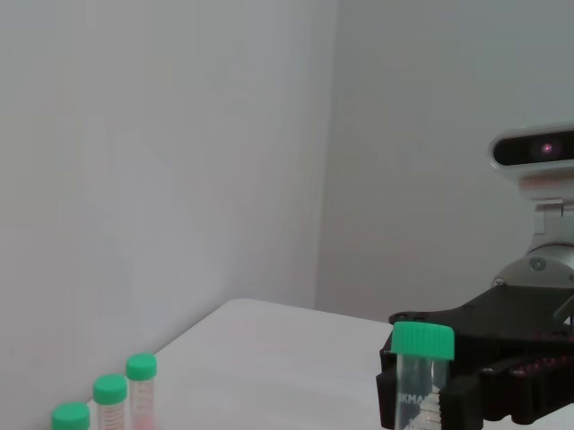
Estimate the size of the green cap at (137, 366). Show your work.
True size ≈ 2.2 cm
Edge pixels: (126, 366), (156, 366)
Size in pixels = 156 - 126 = 30 px
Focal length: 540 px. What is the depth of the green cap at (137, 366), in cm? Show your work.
Distance from the camera = focal length · true size / size in pixels = 540 · 2.2 / 30 = 39.6 cm
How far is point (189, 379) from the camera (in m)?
0.553
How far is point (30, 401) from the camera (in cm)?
45.9
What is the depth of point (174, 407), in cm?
50.6
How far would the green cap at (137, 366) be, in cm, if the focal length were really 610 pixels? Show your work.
Distance from the camera = focal length · true size / size in pixels = 610 · 2.2 / 30 = 44.7 cm
